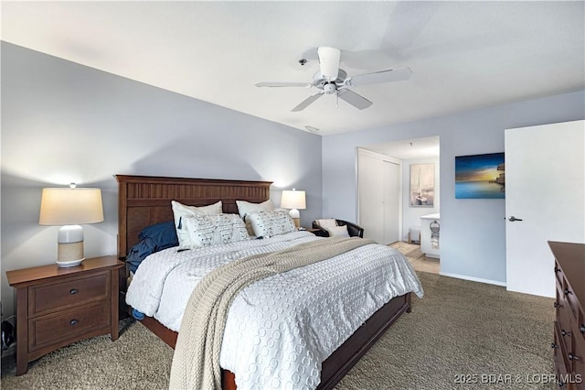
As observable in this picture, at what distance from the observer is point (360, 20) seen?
1.83m

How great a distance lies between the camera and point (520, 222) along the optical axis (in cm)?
328

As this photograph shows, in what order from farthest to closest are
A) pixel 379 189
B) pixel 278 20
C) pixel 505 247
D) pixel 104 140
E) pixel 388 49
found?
pixel 379 189 > pixel 505 247 > pixel 104 140 > pixel 388 49 > pixel 278 20

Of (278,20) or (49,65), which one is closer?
(278,20)

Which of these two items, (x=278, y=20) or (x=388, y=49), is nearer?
(x=278, y=20)

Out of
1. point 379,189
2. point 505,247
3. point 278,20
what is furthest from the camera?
point 379,189

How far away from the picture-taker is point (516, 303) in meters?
2.99

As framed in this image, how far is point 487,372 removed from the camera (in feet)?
6.13

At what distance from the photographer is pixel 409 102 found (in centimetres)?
344

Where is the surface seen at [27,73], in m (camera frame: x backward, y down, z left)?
(-2.23, -1.01, 2.21)

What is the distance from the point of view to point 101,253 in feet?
8.63

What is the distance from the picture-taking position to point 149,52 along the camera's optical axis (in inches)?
89.6

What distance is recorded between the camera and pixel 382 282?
2.16 meters

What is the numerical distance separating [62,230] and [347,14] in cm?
271

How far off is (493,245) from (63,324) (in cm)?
480

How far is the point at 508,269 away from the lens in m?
3.38

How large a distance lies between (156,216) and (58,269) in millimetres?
949

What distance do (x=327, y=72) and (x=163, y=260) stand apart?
1962mm

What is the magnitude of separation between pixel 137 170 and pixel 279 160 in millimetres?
2216

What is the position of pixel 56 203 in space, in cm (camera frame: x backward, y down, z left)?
(-204, 7, 181)

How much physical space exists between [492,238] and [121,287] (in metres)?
4.60

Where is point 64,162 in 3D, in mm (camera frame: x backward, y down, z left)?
(-2408, -293, 2061)

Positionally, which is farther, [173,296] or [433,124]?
[433,124]
